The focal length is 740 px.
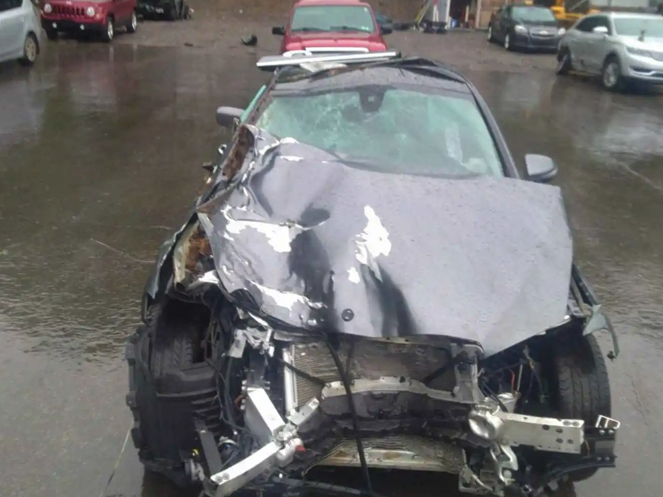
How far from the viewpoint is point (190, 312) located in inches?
129

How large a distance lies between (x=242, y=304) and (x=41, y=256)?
3620 millimetres

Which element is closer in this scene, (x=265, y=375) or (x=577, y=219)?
(x=265, y=375)

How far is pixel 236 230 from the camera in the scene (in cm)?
321

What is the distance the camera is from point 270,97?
191 inches

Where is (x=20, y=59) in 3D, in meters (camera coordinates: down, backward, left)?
(-3.93, -15.20, 6.48)

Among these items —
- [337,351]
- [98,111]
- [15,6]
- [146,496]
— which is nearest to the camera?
[337,351]

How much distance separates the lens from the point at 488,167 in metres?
4.26

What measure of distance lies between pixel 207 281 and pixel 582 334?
1.57 meters

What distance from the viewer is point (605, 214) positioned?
762 centimetres

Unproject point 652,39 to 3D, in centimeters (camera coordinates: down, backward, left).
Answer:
(-450, -1575, -689)

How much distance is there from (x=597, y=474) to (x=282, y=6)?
3490 cm

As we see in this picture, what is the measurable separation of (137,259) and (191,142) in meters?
4.08

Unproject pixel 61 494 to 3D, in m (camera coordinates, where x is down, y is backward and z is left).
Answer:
(1.12, -3.42, 1.23)

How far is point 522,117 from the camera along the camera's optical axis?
12.6 meters

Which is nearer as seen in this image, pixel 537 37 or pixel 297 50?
pixel 297 50

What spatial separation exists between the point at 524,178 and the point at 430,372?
7.97 feet

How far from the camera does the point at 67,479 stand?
11.5ft

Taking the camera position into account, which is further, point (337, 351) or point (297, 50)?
point (297, 50)

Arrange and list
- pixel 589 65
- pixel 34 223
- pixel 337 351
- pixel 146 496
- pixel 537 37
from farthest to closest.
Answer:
pixel 537 37 → pixel 589 65 → pixel 34 223 → pixel 146 496 → pixel 337 351

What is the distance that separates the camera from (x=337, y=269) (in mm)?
2979

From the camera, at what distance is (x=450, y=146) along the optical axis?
440 centimetres

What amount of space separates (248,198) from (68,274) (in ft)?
8.74
